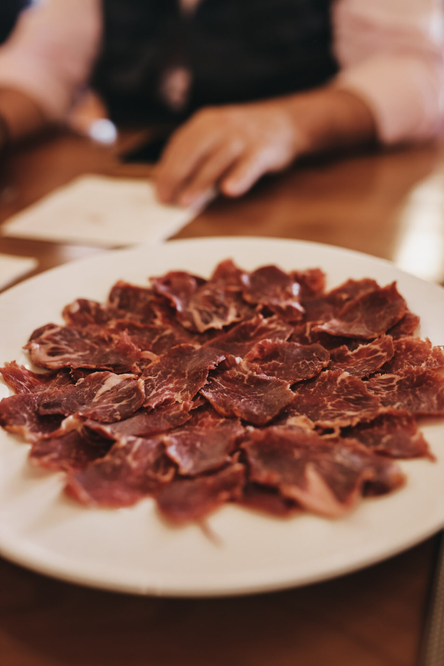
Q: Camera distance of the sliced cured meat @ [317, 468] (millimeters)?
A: It's 381 millimeters away.
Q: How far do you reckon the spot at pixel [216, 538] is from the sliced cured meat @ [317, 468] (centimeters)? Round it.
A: Roughly 6 centimeters.
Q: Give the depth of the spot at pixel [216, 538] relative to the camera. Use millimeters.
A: The camera is 363 millimeters from the spot at pixel [216, 538].
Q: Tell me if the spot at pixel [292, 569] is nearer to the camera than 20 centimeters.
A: no
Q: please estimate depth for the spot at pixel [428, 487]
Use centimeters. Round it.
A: That's 37 centimeters.
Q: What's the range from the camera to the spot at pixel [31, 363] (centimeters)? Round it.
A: Estimated at 46 centimeters.
